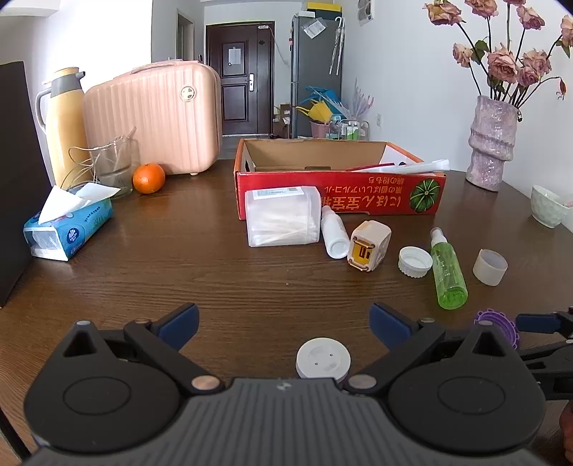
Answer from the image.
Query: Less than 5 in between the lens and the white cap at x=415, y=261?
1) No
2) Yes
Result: 1)
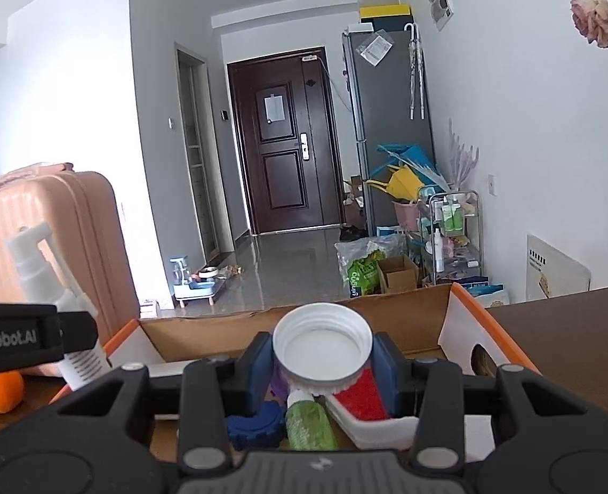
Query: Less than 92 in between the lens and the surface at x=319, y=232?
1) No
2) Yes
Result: 1)
